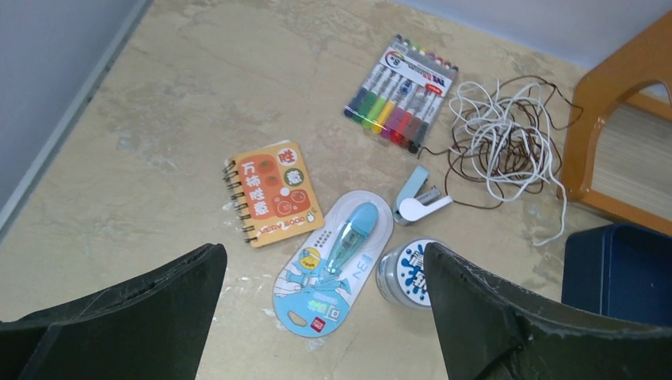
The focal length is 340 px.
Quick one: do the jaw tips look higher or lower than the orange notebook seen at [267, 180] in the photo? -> lower
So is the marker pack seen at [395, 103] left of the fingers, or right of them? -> right
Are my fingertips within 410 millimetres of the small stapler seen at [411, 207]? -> yes
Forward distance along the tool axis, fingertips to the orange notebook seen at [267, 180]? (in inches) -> 7.0 inches
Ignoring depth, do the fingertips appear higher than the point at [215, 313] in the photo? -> yes
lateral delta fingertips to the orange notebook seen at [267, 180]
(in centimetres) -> left 7.2 centimetres
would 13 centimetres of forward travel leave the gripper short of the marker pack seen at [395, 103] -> yes
